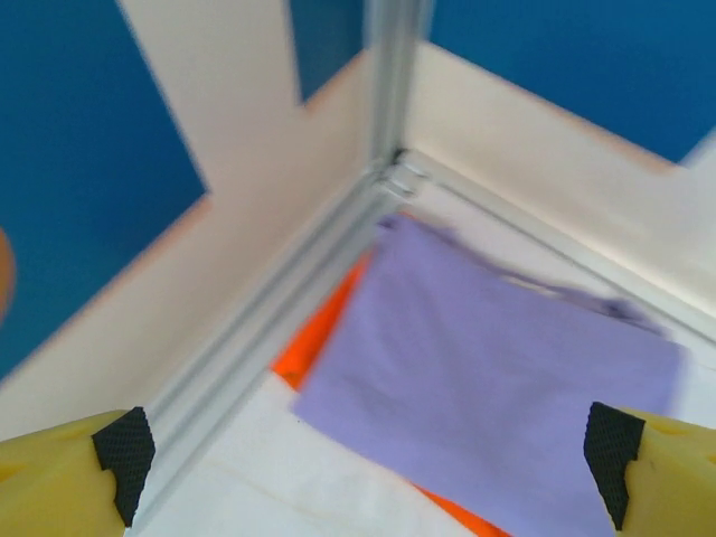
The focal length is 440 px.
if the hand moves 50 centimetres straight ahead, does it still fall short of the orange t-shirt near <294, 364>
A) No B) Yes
A
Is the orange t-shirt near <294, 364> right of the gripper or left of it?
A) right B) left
B
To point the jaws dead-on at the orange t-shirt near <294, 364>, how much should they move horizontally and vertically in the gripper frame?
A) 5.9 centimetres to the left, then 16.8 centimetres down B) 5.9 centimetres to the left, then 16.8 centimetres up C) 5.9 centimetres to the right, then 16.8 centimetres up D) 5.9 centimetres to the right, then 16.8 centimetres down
A
